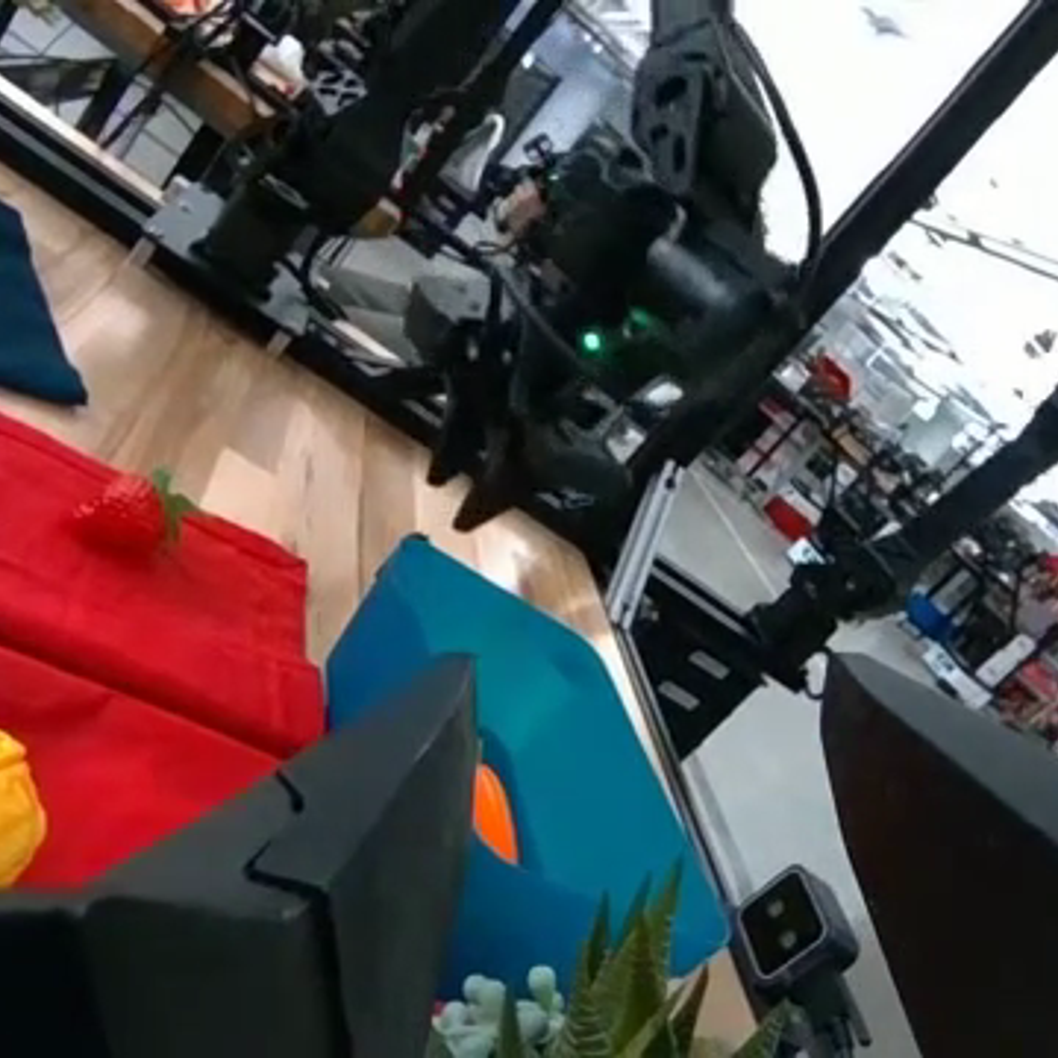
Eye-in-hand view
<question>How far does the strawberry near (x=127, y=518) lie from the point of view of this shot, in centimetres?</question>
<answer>38.6</answer>
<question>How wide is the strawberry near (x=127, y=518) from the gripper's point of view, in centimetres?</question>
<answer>3.7</answer>
